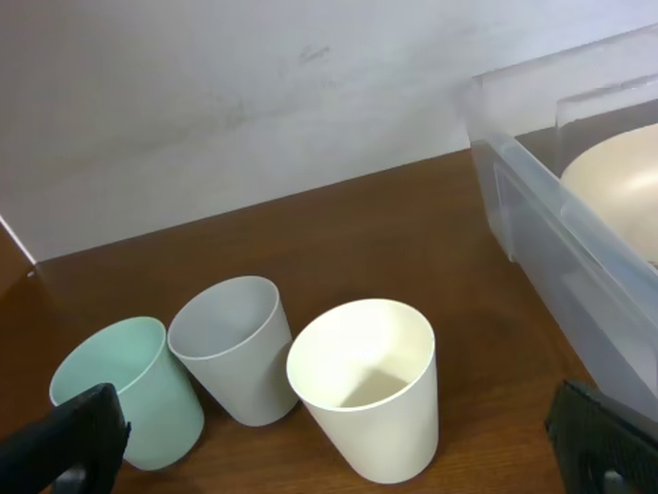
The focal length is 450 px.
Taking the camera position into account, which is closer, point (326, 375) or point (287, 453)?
point (326, 375)

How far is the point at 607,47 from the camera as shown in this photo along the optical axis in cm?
36.1

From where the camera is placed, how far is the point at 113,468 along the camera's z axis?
3.61 inches

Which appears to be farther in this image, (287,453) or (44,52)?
(44,52)

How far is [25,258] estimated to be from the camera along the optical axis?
69.7cm

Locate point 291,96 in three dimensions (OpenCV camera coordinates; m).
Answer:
(-0.048, -0.193, 0.575)

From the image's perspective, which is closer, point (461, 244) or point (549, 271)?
point (549, 271)

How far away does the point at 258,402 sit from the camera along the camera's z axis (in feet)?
0.964

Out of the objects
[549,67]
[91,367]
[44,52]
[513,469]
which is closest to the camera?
[513,469]

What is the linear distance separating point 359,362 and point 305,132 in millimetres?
397

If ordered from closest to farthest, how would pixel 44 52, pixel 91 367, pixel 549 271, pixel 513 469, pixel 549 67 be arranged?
pixel 513 469
pixel 549 271
pixel 91 367
pixel 549 67
pixel 44 52

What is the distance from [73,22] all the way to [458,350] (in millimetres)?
575

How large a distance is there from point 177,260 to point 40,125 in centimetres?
26.7

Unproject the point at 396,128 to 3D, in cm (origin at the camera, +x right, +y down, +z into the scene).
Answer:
(9.1, -15.8, 59.0)

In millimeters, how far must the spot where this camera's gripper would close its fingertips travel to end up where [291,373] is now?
140

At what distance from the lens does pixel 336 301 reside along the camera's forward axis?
407mm

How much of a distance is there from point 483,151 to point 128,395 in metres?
0.282

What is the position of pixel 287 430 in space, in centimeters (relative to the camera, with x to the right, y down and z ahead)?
(-2.8, 12.5, 30.4)

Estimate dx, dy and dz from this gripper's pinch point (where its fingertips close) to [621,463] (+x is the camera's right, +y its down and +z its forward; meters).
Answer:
(0.046, 0.001, -0.024)

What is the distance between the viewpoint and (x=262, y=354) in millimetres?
272

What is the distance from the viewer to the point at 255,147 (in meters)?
0.609

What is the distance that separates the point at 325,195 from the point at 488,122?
337mm

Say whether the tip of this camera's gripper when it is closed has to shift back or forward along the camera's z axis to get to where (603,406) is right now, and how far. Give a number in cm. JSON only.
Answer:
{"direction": "back", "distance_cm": 1.9}

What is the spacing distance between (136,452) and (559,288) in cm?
28.8

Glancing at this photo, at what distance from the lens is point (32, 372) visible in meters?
0.457

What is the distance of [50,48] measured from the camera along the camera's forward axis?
556 mm

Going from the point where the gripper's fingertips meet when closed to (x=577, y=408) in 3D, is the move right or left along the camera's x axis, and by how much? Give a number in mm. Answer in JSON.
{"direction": "right", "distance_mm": 46}
